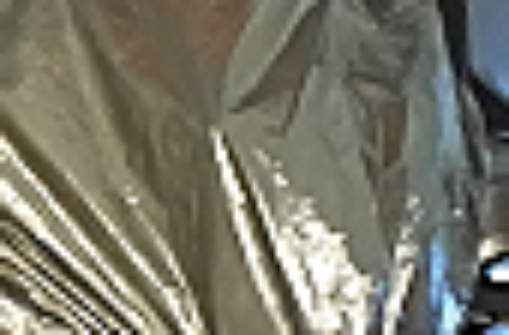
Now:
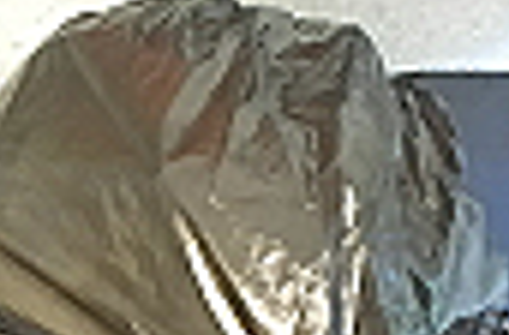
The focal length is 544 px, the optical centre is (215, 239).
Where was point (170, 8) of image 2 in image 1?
out of view
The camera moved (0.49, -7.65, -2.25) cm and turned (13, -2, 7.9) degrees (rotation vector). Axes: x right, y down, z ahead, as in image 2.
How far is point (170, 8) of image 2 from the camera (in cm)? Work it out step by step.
Match in image 1: out of view, so can't triangulate
Depth ≈ 19.8 cm
